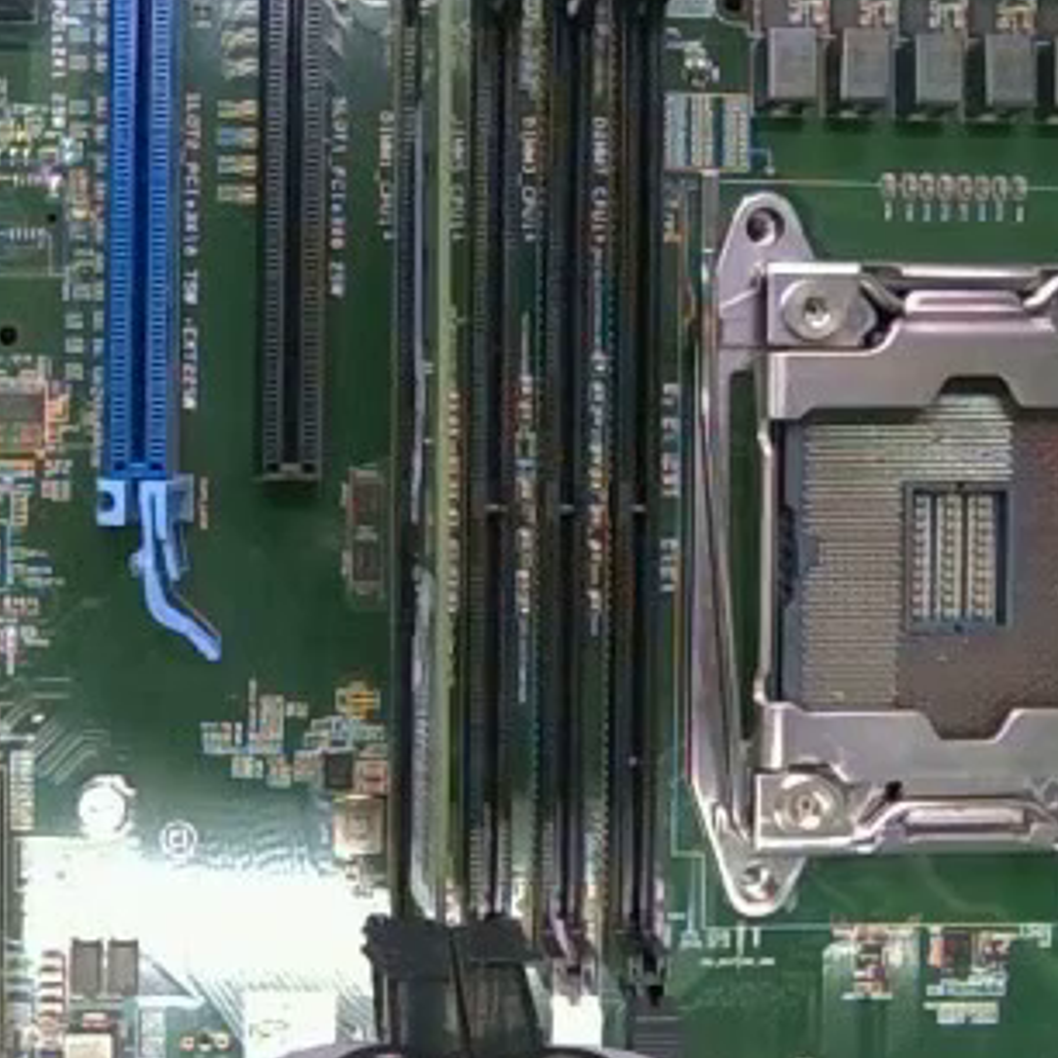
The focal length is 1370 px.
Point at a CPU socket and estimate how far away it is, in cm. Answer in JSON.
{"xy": [959, 596], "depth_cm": 19.8}
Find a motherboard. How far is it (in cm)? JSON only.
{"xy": [216, 302], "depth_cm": 19.6}
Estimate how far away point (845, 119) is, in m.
0.199
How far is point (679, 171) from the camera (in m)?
0.199
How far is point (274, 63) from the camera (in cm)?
19.3
